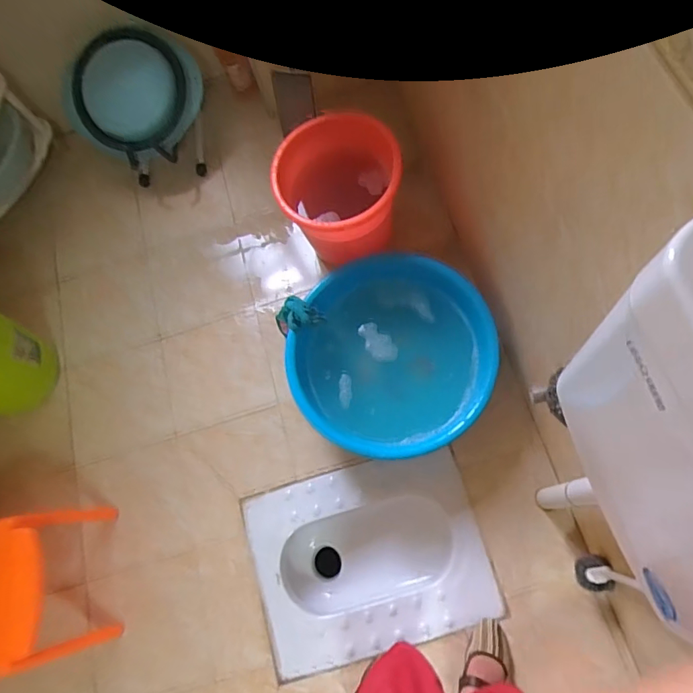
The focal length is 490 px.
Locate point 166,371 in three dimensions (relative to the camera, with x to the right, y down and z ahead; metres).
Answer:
(-0.513, 0.072, 1.406)

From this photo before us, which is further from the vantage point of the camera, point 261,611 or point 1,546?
point 261,611

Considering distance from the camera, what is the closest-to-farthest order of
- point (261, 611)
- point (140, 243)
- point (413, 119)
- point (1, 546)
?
point (1, 546), point (261, 611), point (413, 119), point (140, 243)

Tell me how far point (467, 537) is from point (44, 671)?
1033mm

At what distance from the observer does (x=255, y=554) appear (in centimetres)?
122.7

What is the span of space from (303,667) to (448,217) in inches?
48.76

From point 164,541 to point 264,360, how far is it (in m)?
0.527

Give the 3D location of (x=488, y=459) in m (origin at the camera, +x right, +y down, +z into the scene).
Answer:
(0.349, 0.278, 1.211)

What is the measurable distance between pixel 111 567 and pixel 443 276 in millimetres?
1119

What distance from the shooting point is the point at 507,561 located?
3.741 ft

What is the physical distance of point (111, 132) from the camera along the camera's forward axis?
4.863 feet

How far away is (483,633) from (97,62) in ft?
5.958

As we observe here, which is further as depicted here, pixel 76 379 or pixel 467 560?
pixel 76 379

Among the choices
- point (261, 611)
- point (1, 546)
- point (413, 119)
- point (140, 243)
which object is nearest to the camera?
point (1, 546)

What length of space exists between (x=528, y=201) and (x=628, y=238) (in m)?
0.285

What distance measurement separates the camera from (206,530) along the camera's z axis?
1.250 m

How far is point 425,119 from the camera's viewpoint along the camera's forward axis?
1.315 m

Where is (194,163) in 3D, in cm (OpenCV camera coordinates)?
(-49.5, -59.6, 160.3)

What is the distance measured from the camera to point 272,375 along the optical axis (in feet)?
4.535

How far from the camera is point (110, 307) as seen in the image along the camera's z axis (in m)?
1.483

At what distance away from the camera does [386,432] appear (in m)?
1.181

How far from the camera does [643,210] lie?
543 millimetres

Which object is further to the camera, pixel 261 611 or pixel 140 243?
pixel 140 243
